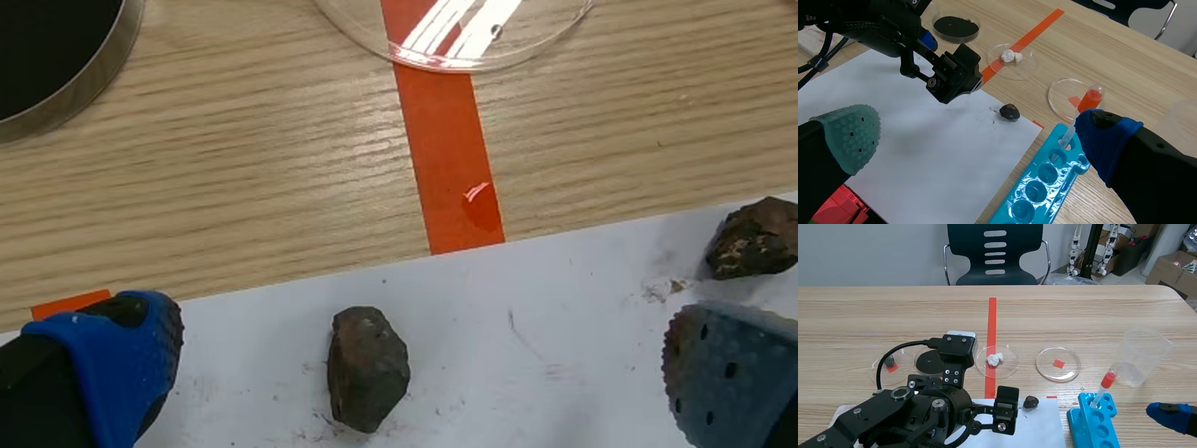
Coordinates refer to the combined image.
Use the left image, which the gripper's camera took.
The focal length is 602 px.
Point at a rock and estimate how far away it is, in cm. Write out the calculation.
Pixel: (369, 369)
Edge pixels: (367, 307), (367, 433)
Size in the image = 433 - 307 = 126 px
Actual size ≈ 3.0 cm
Distance = focal length · actual size / size in the image = 602 · 3.0 / 126 = 14.3 cm
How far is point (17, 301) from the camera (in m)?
0.149
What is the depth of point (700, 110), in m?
0.167
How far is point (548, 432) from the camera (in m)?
0.155
